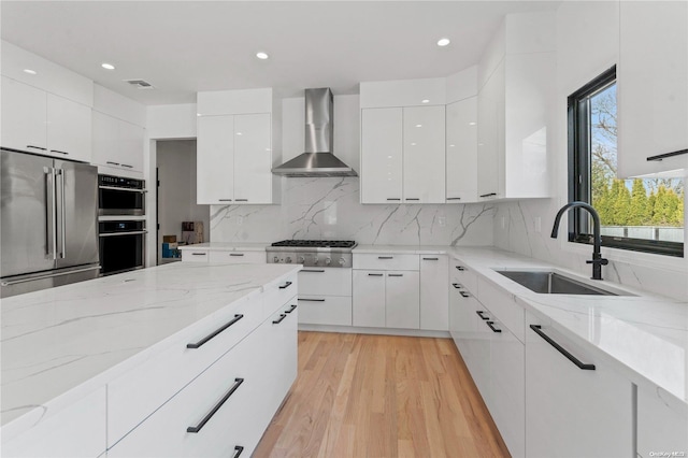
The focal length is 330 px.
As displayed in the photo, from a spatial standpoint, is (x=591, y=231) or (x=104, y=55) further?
(x=104, y=55)

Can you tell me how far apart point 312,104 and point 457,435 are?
3.26 meters

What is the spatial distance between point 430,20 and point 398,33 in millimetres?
267

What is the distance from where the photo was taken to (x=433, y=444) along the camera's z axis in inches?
68.7

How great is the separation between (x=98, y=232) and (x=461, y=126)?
379cm

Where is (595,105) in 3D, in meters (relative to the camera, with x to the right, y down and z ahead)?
(1.53, -0.75, 2.04)

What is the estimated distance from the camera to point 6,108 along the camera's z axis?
2658 mm

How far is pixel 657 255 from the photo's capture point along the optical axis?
1.45 meters

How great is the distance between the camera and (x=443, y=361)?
2.72m

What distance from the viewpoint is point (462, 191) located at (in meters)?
3.28

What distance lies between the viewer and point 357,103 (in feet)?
12.6

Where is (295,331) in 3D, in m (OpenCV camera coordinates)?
(-0.31, 0.66, 2.15)

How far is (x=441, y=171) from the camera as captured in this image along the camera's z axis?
11.1 feet

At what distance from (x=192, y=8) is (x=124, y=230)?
260 cm

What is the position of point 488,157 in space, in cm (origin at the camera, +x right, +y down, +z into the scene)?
(122, -60, 282)

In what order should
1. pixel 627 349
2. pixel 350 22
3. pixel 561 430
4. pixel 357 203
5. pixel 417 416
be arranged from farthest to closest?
pixel 357 203
pixel 350 22
pixel 417 416
pixel 561 430
pixel 627 349

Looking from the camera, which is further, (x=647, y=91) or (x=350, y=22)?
(x=350, y=22)

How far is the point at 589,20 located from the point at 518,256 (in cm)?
163

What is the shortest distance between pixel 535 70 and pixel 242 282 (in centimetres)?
240

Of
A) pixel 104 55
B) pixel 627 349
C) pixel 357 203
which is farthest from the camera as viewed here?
pixel 357 203

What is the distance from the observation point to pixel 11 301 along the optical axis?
117 centimetres

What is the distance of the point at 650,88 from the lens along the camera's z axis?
109cm

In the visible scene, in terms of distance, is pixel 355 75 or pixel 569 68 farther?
pixel 355 75
